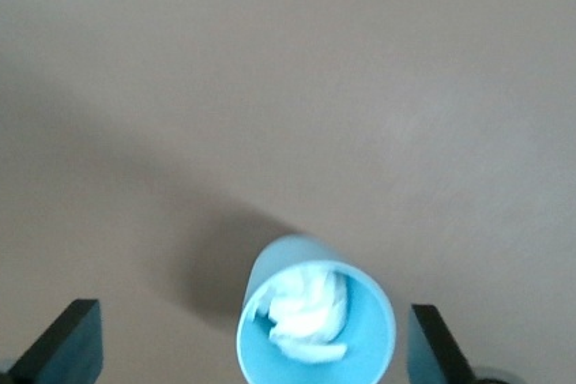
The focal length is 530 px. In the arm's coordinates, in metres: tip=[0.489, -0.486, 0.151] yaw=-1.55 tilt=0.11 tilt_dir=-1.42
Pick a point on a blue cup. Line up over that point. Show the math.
Blue cup: pixel (315, 342)
Spot straight below the gripper: (243, 219)
Error right in the image ≈ 0.036 m
Error up in the image ≈ -0.061 m
Image right, in the arm's axes = (cos(yaw), sin(yaw)) = (cos(-1.55), sin(-1.55)) = (0.021, -1.000)
Image up, in the arm's axes = (-sin(yaw), cos(yaw)) = (1.000, 0.021)
Move = error right × image right + error up × image up = 0.036 × (0.021, -1.000) + (-0.061) × (1.000, 0.021) = (-0.060, -0.037) m
New position = tip + move = (0.489, -0.486) + (-0.060, -0.037) = (0.429, -0.523) m
Length of the move = √((-0.060)² + (-0.037)²) = 0.070 m
Lined up to begin with (within 0.02 m)? 0.070 ≥ 0.02, so no
